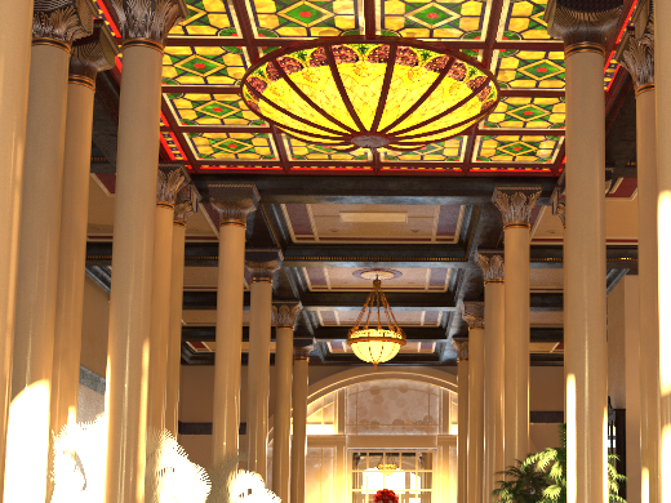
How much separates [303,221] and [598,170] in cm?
921

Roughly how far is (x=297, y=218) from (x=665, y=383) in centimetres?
1275

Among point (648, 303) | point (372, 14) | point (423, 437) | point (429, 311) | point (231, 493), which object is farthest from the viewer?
point (423, 437)

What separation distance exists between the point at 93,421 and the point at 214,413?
26.4 feet

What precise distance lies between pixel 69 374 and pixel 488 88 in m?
5.55

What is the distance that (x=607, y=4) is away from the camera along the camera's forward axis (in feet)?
33.1

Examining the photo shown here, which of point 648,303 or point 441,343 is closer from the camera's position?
point 648,303

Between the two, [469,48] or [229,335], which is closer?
[469,48]

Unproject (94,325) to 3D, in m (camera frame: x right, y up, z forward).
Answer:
(-4.70, -1.51, 22.74)

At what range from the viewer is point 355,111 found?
41.3ft

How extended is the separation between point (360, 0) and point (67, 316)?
13.4ft

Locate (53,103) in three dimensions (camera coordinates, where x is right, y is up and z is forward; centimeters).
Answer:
(-244, 125, 1029)

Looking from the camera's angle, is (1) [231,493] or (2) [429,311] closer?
(1) [231,493]

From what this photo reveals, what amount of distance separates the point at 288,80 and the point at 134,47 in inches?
95.6

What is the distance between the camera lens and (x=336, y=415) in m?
31.2

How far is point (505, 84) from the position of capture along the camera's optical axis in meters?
13.0

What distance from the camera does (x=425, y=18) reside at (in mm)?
11538

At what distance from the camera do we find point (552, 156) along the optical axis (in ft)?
50.1

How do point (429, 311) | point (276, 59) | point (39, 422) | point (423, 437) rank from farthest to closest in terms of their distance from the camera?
point (423, 437), point (429, 311), point (276, 59), point (39, 422)

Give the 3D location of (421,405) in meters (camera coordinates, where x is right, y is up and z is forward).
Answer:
(2.48, -4.32, 31.15)

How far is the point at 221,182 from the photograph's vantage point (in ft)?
51.7

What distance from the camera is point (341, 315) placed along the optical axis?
26.0 metres

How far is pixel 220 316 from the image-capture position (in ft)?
50.8
